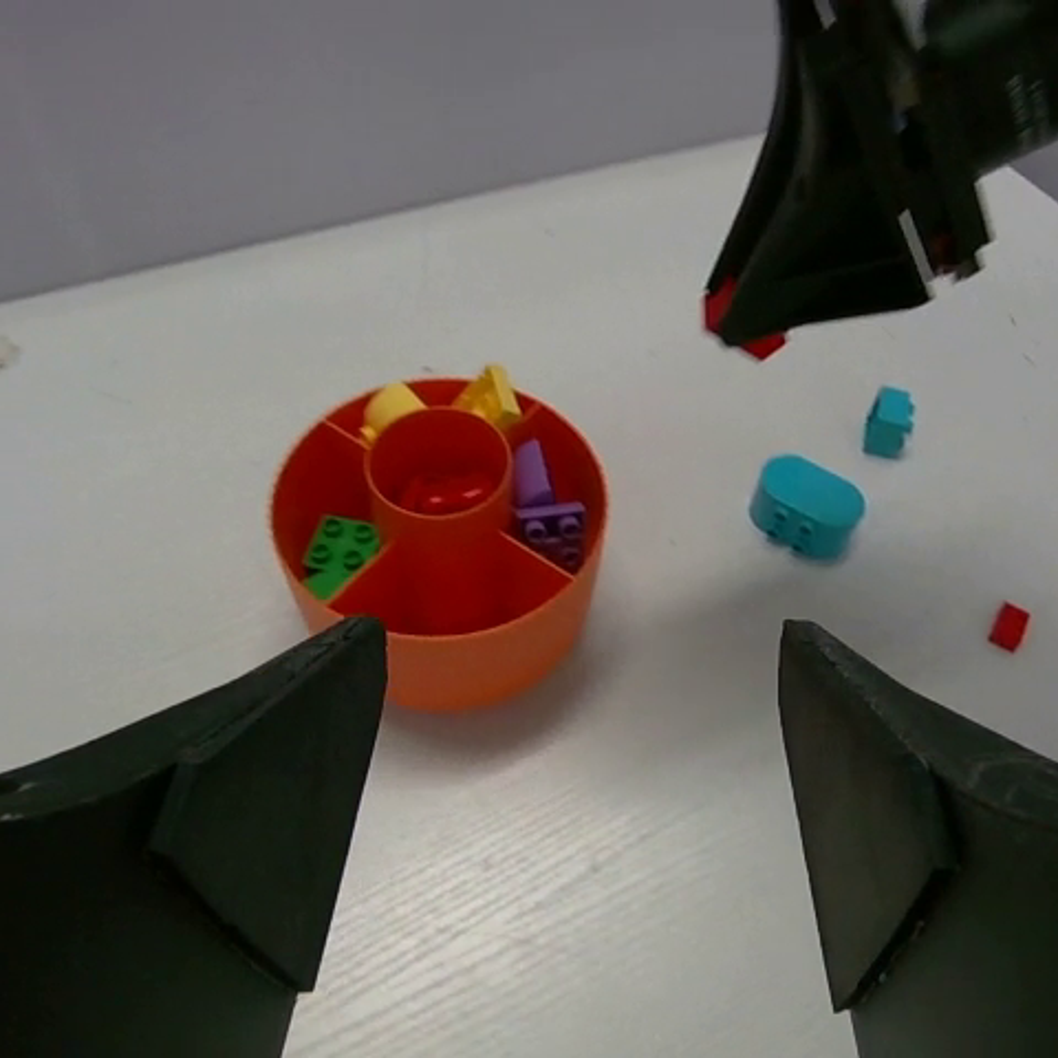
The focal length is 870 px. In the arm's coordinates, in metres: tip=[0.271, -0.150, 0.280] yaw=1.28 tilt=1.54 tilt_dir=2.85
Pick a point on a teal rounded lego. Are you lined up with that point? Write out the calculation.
Teal rounded lego: at (805, 508)
Where the gripper would land if lowered vertically: (523, 966)
Offset right in the image ≈ 0.141 m
Offset up in the image ≈ 0.233 m
Image right, in the arm's axes = (cos(yaw), sin(yaw)) = (cos(1.28), sin(1.28)) = (0.287, 0.958)
Image up, in the arm's axes = (-sin(yaw), cos(yaw)) = (-0.958, 0.287)
Move = offset right * image right + offset up * image up = 0.141 * (0.287, 0.958) + 0.233 * (-0.958, 0.287) = (-0.183, 0.202) m
Goal = tip + move = (0.271, -0.150) + (-0.183, 0.202) = (0.088, 0.052) m
Length of the move = sqrt((-0.183)^2 + 0.202^2) = 0.273 m
Lined up (within 0.02 m)? 0.273 >= 0.02, so no
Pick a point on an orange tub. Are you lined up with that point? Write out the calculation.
Orange tub: at (481, 596)
Where the gripper would land if lowered vertically: (523, 966)
Offset right in the image ≈ -0.032 m
Offset up in the image ≈ 0.148 m
Image right, in the arm's axes = (cos(yaw), sin(yaw)) = (cos(1.28), sin(1.28)) = (0.287, 0.958)
Image up, in the arm's axes = (-sin(yaw), cos(yaw)) = (-0.958, 0.287)
Move = offset right * image right + offset up * image up = -0.032 * (0.287, 0.958) + 0.148 * (-0.958, 0.287) = (-0.151, 0.012) m
Goal = tip + move = (0.271, -0.150) + (-0.151, 0.012) = (0.120, -0.138) m
Length of the move = sqrt((-0.151)^2 + 0.012^2) = 0.151 m
Lined up (within 0.02 m)? 0.151 >= 0.02, so no
